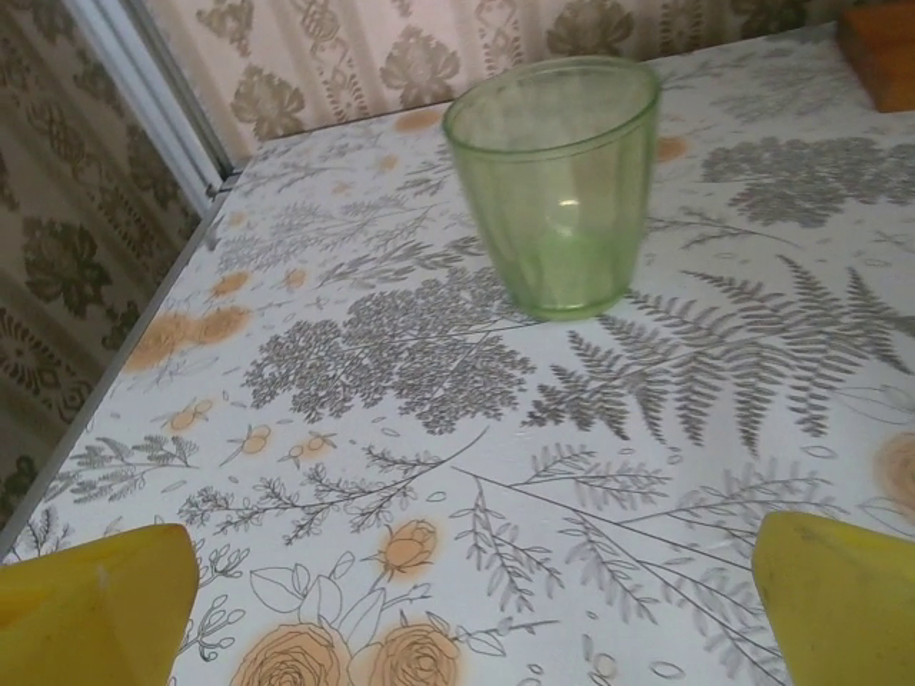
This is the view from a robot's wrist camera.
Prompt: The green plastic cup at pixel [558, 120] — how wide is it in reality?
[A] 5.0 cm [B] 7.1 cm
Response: B

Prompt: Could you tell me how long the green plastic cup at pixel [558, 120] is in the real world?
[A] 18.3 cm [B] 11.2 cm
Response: B

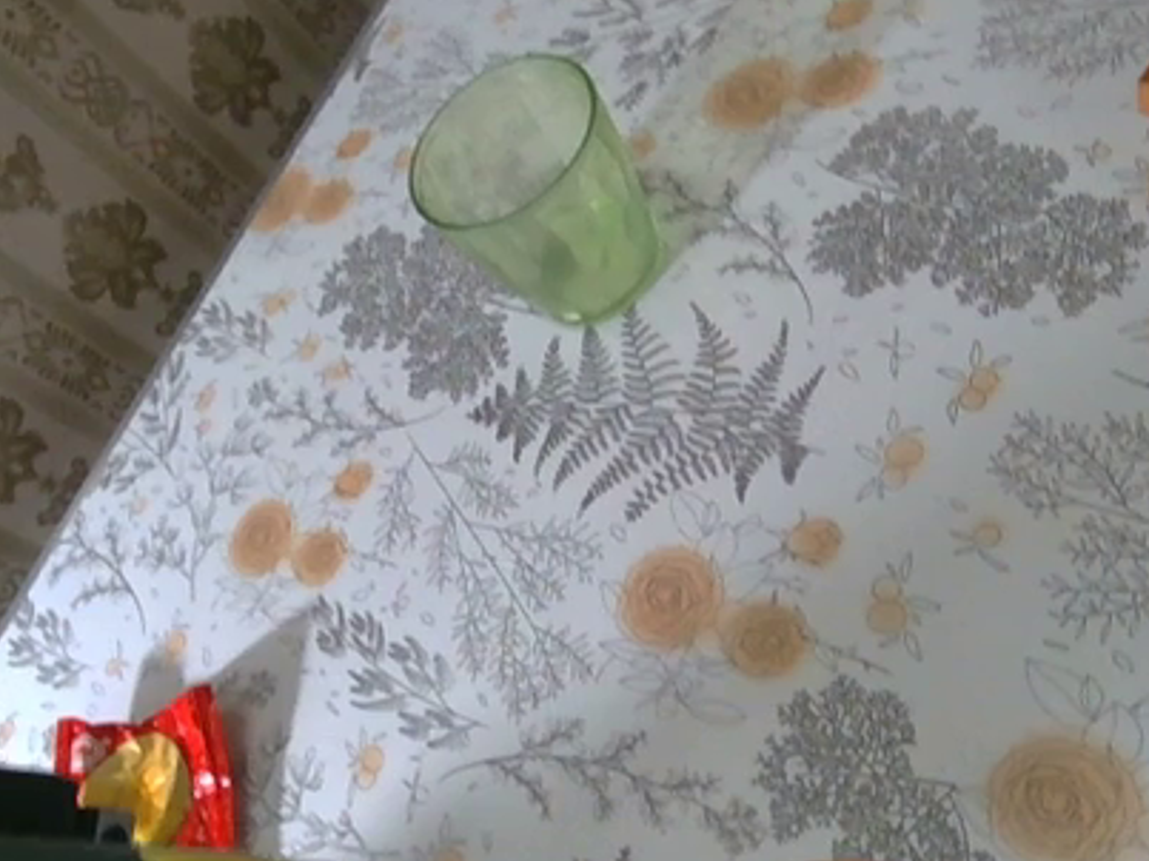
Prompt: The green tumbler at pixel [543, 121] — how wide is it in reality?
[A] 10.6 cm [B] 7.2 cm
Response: B

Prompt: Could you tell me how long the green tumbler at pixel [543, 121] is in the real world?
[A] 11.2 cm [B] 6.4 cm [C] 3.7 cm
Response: A

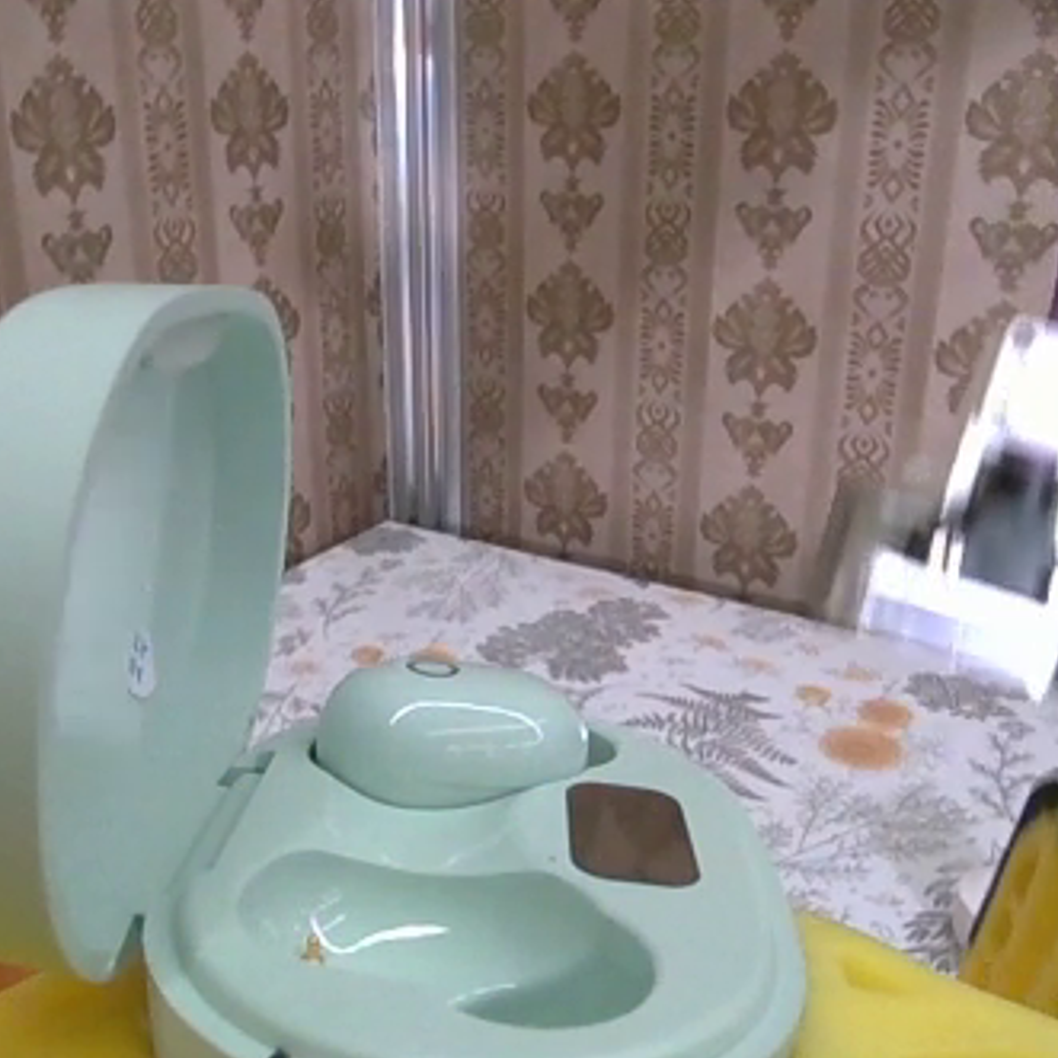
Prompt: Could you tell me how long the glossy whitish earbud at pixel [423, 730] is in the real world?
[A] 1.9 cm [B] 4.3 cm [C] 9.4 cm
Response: A

